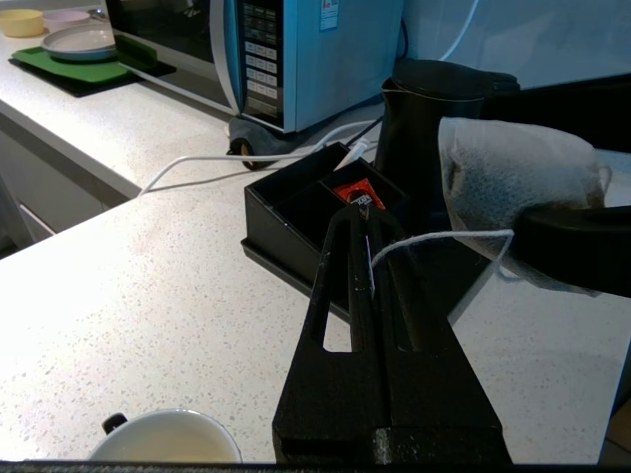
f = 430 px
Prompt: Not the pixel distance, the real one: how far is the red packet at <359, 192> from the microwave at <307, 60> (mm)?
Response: distance from the red packet at <359, 192> to the microwave at <307, 60> is roughly 255 mm

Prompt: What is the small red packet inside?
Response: The red packet is in the black compartment box.

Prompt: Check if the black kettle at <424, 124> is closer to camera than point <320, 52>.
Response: Yes.

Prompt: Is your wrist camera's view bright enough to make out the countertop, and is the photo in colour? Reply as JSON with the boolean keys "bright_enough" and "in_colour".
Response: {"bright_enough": true, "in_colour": true}

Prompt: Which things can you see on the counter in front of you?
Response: I can see a microwave, a black kettle, a black compartment box with a red packet, a white cup, a tea bag held up by its string, and some dishes on a green mat.

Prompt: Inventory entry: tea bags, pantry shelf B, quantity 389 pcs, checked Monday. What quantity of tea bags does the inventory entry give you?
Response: 389 pcs

